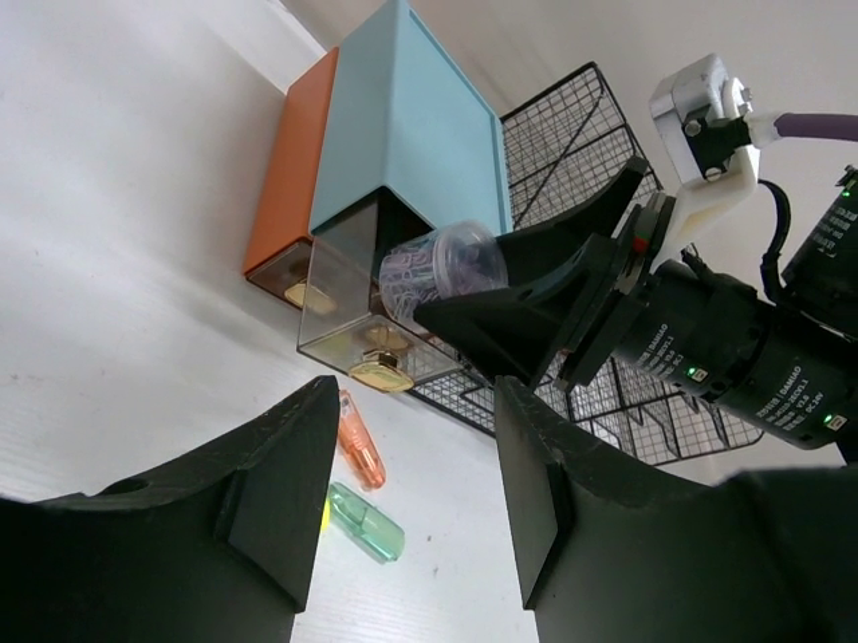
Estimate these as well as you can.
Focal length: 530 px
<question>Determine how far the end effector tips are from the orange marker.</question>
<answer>27.6 cm</answer>
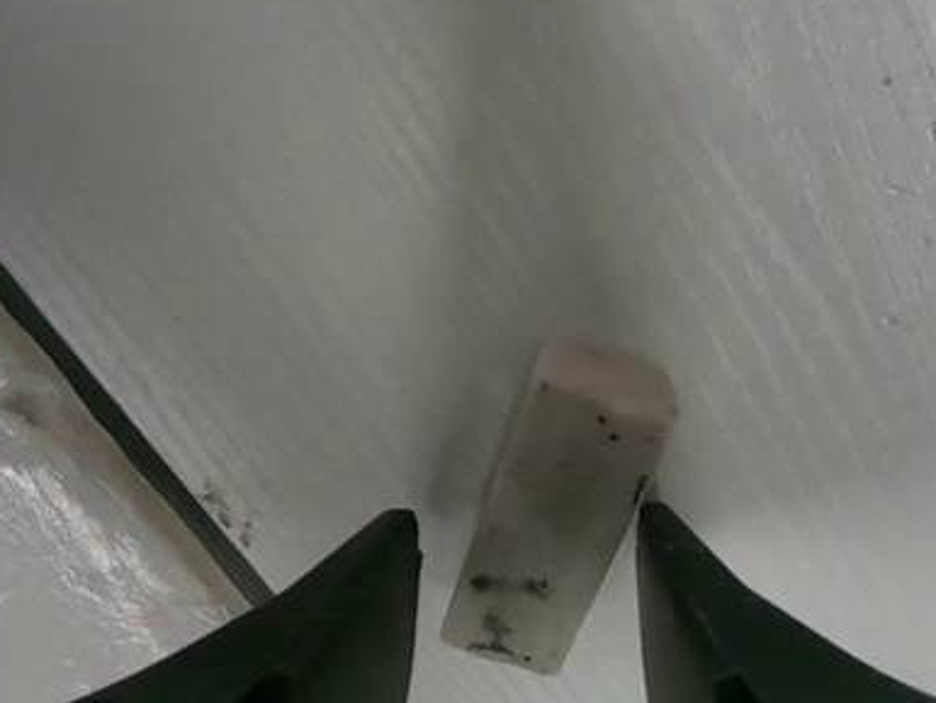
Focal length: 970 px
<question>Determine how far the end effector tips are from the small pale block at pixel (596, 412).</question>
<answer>2.9 cm</answer>
